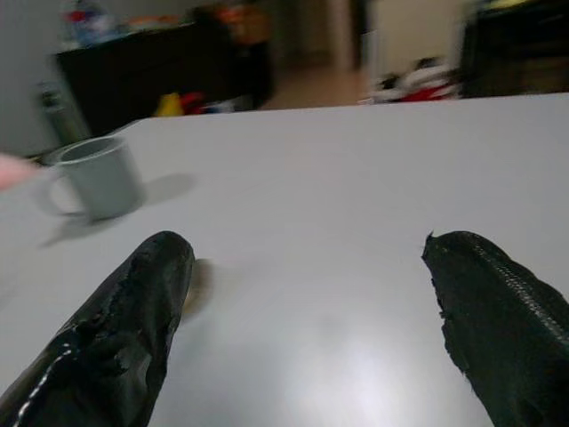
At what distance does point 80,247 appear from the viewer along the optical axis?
37.6 centimetres

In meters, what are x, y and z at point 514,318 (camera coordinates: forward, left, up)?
(0.067, -0.043, -0.020)

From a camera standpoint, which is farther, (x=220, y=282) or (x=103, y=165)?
(x=103, y=165)

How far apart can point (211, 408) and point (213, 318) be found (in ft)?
0.21

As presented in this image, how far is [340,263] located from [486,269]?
21.5cm

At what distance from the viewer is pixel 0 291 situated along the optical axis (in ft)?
1.10

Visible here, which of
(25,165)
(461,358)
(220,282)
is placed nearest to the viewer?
(461,358)

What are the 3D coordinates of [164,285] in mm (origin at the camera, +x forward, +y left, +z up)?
(80, 27, -17)

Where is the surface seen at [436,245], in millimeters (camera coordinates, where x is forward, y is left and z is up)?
(93, -39, -9)

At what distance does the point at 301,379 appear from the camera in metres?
0.21

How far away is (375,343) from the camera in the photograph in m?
0.22

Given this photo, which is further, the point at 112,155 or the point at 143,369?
the point at 112,155

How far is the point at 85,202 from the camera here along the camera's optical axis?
1.304 ft

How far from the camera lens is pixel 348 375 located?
20.7 cm

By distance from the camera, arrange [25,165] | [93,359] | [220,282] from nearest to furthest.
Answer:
[93,359]
[220,282]
[25,165]

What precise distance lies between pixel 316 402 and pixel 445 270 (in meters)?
0.14

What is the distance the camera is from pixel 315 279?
0.28 m

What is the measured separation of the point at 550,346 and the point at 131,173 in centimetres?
43.1

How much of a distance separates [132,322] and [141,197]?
0.41m

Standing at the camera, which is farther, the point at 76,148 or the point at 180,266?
the point at 76,148

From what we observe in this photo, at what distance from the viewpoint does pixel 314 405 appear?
196 mm

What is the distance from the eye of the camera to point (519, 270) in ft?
0.23

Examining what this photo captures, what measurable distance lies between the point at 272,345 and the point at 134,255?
0.18 metres
